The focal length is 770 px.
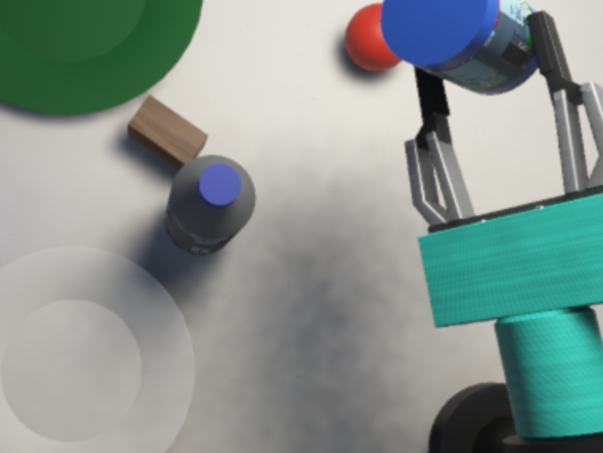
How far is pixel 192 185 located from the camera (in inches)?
22.08

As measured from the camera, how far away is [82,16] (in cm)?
69.3

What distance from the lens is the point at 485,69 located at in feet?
1.53

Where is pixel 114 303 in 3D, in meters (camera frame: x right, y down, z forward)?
(-0.163, 0.067, 0.660)

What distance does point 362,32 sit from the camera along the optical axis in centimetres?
69.9

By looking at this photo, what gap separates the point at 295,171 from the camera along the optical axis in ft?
2.36

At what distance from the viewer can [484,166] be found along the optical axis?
2.490ft

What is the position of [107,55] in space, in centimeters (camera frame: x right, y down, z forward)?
(-17.8, -15.9, 69.2)

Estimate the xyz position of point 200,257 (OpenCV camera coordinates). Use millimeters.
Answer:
(-91, 28, 689)

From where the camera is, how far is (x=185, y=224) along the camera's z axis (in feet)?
1.89

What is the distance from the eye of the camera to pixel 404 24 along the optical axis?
451 mm

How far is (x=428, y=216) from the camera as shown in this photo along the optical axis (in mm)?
500
